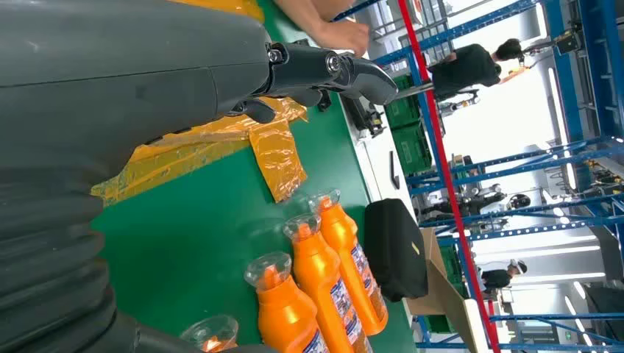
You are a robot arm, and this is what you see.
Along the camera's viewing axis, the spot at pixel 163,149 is 32.0 cm out.
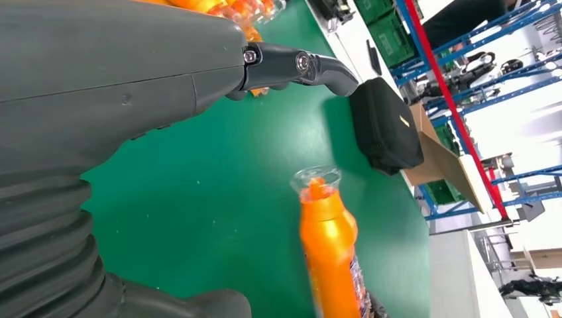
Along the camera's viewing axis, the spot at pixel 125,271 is 22.7 cm out.
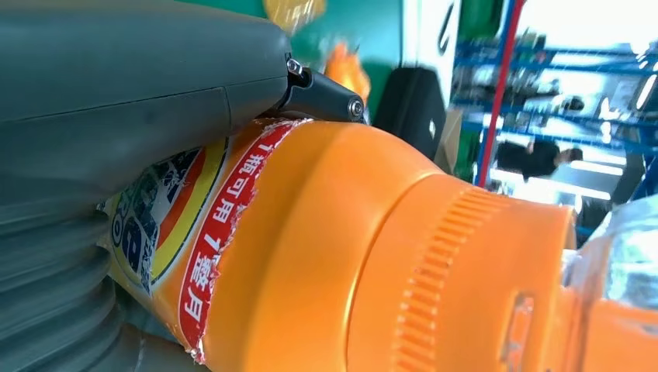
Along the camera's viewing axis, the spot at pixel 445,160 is 84.8 cm out.
